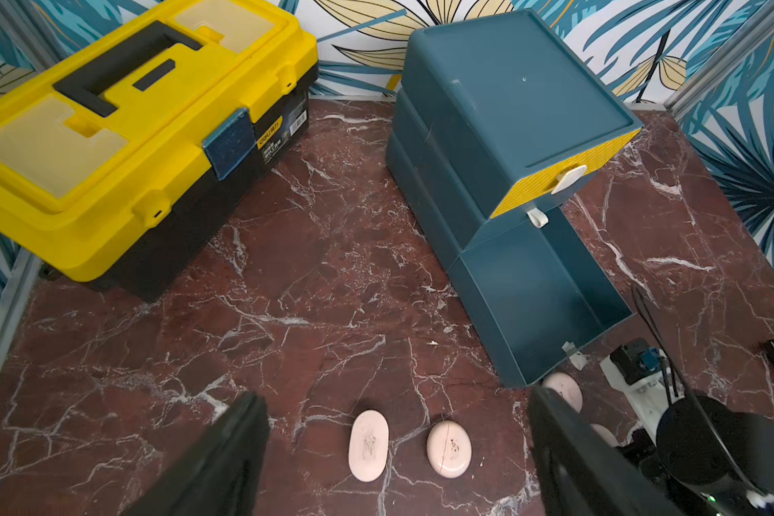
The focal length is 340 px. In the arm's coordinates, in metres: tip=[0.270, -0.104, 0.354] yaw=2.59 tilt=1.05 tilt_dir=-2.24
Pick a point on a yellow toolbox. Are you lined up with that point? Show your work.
Yellow toolbox: pixel (118, 135)
Going straight down, the gripper lands at: (332, 431)
Offset right in the image ≈ -0.221 m
Offset up in the image ≈ 0.209 m
Image right, in the arm's axes = (cos(yaw), sin(yaw)) = (cos(2.59), sin(2.59)) = (-0.852, 0.524)
Image up, in the arm's axes = (-sin(yaw), cos(yaw)) = (-0.524, -0.852)
Move = offset right * image right + offset up * image up = -0.221 * (-0.852, 0.524) + 0.209 * (-0.524, -0.852) = (0.079, -0.294) m
Target = tip + move = (0.270, -0.104) + (0.079, -0.294) = (0.349, -0.398) m
Distance to move = sqrt(0.079^2 + (-0.294)^2) = 0.304 m
Lined up (within 0.02 m)? 0.304 >= 0.02, so no
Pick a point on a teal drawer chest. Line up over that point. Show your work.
Teal drawer chest: pixel (506, 114)
Going straight down, the gripper lands at: (332, 431)
Offset right in the image ≈ 0.135 m
Offset up in the image ≈ 0.250 m
Image right, in the arm's axes = (cos(yaw), sin(yaw)) = (cos(2.59), sin(2.59)) = (-0.852, 0.524)
Image up, in the arm's axes = (-sin(yaw), cos(yaw)) = (-0.524, -0.852)
Move = offset right * image right + offset up * image up = 0.135 * (-0.852, 0.524) + 0.250 * (-0.524, -0.852) = (-0.246, -0.142) m
Target = tip + move = (0.270, -0.104) + (-0.246, -0.142) = (0.024, -0.246) m
Distance to move = sqrt((-0.246)^2 + (-0.142)^2) = 0.284 m
Lined up to begin with (within 0.02 m)? 0.284 >= 0.02, so no
